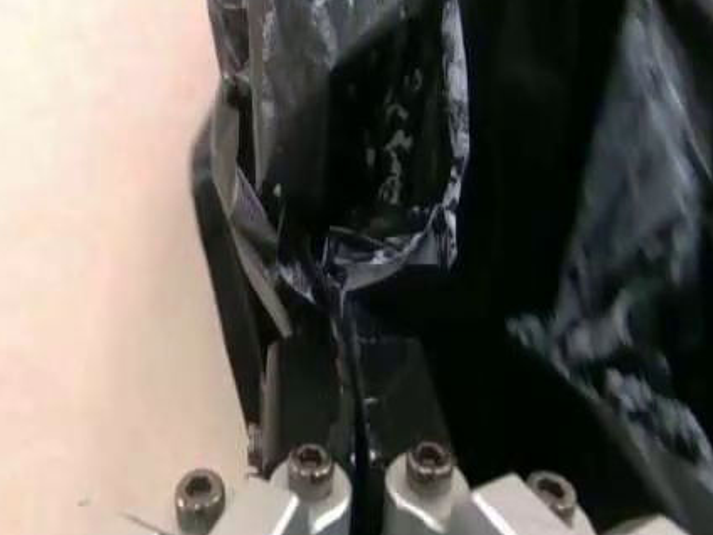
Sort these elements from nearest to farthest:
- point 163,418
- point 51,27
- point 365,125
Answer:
1. point 365,125
2. point 51,27
3. point 163,418

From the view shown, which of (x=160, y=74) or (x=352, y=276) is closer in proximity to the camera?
(x=352, y=276)

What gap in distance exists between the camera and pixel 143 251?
25.6cm

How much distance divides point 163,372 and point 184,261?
5.2 cm

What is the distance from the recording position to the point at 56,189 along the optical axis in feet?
0.77

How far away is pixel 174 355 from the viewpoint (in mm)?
281

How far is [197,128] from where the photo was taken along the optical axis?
0.798 ft

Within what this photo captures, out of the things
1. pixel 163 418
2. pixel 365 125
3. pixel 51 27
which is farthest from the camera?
pixel 163 418

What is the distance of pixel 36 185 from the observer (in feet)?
0.76

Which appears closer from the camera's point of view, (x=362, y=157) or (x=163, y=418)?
(x=362, y=157)

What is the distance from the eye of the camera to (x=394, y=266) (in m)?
0.13

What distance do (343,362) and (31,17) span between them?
0.18 m

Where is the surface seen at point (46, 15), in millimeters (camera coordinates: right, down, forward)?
(-125, -76, 210)

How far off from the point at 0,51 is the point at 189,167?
0.275 feet

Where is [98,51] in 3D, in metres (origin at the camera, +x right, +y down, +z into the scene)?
(-0.108, -0.068, 0.220)

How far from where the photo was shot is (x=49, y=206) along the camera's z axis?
23.5 cm

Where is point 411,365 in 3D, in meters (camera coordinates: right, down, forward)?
(0.011, 0.016, 0.118)

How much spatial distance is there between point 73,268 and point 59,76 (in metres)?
0.07

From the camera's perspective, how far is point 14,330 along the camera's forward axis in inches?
9.86

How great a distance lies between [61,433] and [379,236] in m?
0.23

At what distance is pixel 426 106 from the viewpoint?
0.422 ft

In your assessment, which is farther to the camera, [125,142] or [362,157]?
[125,142]
